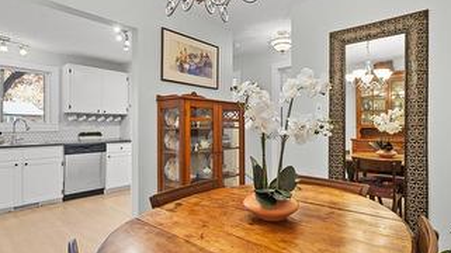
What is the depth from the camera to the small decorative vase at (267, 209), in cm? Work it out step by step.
Edge pixels: (242, 202), (298, 209)
Actual span across the line of sight ~ 22.7 cm
Apparent span = sqrt((298 - 242)**2 + (209 - 202)**2) = 56 px
Focal length ~ 280 px
Distance = focal length * actual span / apparent span = 280 * 22.7 / 56 = 113.5 cm
